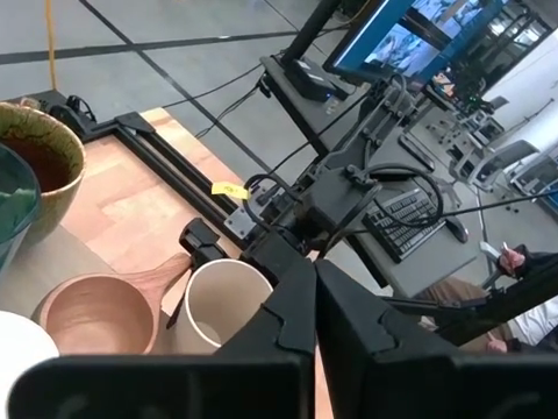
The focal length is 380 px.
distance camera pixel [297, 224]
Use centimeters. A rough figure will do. Pixel [297, 224] sits about 42 cm away.
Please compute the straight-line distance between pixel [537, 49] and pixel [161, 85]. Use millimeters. Looks like 4450 mm.
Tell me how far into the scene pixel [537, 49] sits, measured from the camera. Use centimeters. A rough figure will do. About 448 cm from the camera.
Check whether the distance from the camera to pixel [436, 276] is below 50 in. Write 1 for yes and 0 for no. 1
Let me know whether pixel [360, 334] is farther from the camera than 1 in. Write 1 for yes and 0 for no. 1
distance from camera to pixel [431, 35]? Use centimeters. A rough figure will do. The camera is 122 cm from pixel [431, 35].
